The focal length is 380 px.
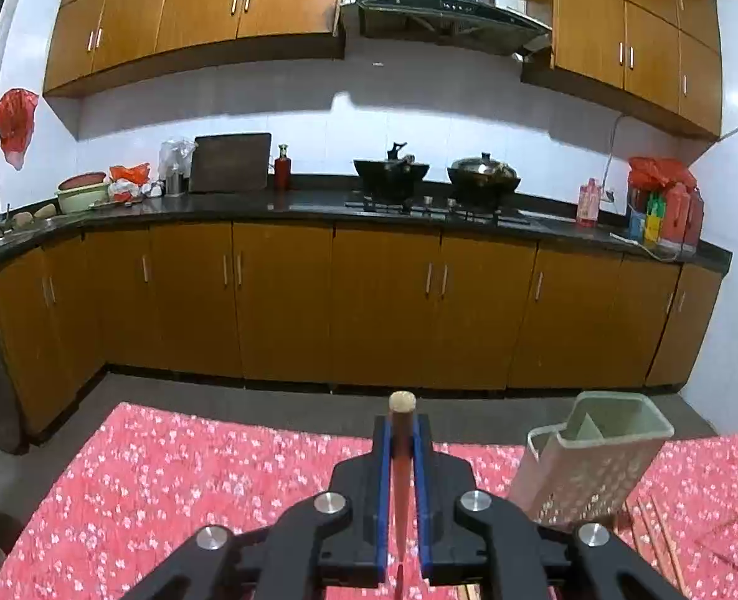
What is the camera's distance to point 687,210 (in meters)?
1.400

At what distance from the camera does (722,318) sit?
1.327 meters

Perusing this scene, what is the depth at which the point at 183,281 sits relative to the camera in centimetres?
138.5

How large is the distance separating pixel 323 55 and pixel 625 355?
1994mm

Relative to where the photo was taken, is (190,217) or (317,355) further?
(317,355)

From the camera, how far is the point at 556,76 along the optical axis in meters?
1.386

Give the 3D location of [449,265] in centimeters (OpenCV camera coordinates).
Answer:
(28.8, -12.6, 136.0)

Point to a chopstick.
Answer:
[400, 476]

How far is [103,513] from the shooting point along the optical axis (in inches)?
10.96

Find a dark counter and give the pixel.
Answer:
[302,202]

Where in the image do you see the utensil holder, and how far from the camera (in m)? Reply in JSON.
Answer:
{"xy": [590, 458], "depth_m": 0.248}

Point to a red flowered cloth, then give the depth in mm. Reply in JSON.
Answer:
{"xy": [184, 489], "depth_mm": 335}

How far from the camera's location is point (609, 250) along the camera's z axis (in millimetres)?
1323

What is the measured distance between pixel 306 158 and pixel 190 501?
169.0cm

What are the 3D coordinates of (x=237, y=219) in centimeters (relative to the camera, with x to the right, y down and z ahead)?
(-47.3, -29.5, 130.4)

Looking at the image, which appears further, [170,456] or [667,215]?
[667,215]

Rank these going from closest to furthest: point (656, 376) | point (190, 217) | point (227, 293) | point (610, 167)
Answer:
point (190, 217)
point (227, 293)
point (656, 376)
point (610, 167)

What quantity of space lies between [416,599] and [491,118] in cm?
191.7

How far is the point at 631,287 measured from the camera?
1367mm

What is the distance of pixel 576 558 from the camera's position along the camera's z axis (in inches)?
2.13

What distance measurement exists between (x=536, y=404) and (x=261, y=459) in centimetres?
147.0
